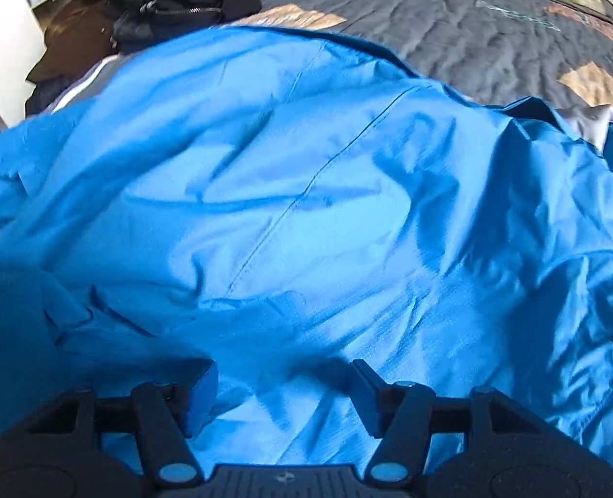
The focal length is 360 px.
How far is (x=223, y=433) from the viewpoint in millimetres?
137

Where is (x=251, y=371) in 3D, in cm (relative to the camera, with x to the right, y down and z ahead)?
(-2.4, 5.4, 15.3)

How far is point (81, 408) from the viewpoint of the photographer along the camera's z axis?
0.206 feet

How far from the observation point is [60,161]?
0.152 m

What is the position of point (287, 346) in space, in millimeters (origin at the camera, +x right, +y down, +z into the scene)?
(-8, 44, 159)

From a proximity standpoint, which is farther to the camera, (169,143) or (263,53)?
(263,53)

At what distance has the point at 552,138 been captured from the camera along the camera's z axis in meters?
0.155

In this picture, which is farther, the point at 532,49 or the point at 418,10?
the point at 418,10

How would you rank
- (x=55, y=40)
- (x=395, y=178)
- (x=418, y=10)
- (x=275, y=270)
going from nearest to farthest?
(x=275, y=270)
(x=395, y=178)
(x=418, y=10)
(x=55, y=40)

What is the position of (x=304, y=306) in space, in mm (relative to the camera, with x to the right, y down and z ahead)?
(-1, 26, 162)

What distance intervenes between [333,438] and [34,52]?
1964 mm

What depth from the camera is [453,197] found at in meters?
0.171

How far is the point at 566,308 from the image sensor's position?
142mm

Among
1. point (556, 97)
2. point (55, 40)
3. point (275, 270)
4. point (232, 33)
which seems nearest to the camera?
point (275, 270)

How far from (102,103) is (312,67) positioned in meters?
0.123

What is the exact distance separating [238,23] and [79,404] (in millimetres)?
628

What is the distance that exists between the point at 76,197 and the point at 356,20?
494 millimetres

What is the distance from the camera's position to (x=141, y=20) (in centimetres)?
52.2

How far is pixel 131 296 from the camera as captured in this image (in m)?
0.139

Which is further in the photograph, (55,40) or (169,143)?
(55,40)

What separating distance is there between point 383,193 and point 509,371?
0.355 ft

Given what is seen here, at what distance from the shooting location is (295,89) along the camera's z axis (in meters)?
0.194

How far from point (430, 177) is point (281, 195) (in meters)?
0.075
